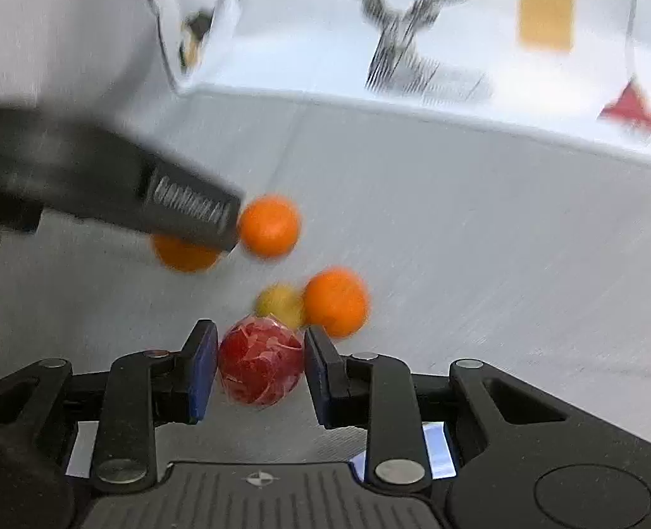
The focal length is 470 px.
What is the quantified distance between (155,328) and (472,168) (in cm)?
26.0

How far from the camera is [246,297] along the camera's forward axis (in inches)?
11.25

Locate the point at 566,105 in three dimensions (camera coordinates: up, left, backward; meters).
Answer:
(0.148, -0.242, -0.404)

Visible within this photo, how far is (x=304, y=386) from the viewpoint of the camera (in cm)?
25.0

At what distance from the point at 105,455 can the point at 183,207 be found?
7.6cm

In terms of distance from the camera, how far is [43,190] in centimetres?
8.3

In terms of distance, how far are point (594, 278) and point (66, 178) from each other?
1.026 feet

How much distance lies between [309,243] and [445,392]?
0.225 m

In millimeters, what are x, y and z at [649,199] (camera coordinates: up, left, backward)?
(47, -276, -328)

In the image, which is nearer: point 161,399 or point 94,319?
point 161,399

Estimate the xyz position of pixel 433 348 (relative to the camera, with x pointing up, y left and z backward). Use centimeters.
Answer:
(-4.9, -6.2, -26.4)

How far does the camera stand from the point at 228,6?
46.1cm

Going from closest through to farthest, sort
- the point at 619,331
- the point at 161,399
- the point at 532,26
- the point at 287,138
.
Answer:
the point at 161,399 < the point at 619,331 < the point at 287,138 < the point at 532,26

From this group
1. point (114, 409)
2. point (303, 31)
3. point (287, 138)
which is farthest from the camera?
point (303, 31)

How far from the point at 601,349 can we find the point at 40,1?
438 millimetres

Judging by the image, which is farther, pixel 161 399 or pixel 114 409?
pixel 161 399

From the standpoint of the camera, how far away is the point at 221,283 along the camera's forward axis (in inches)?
11.50

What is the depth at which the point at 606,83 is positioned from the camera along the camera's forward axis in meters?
0.400

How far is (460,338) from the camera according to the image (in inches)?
10.53

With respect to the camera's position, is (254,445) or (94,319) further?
(94,319)

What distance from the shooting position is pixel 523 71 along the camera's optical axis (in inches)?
16.56

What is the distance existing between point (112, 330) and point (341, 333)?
0.139 meters

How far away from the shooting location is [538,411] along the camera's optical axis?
78 mm
